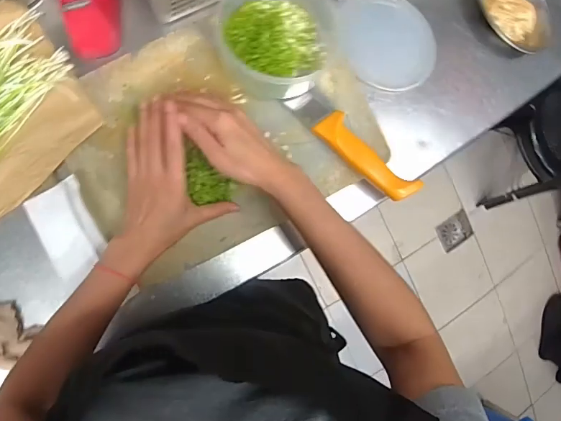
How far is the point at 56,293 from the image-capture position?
478mm

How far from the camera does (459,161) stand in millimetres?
1508

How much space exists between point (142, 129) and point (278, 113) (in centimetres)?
15.7

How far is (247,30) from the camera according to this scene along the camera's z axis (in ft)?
1.598

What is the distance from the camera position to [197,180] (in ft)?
1.519

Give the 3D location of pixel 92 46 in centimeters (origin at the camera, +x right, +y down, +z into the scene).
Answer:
(-22.2, -19.8, 47.0)

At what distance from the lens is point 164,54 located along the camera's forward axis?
0.486 meters

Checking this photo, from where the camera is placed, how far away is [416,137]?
55.8 cm

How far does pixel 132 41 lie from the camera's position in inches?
21.20

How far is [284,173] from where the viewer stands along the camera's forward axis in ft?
1.387

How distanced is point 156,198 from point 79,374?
22.6cm

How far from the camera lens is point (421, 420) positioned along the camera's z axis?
25.1 cm

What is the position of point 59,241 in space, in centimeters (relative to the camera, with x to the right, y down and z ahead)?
(-24.4, 3.7, 44.9)

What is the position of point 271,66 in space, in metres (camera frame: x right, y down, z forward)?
(-0.008, -0.164, 0.488)
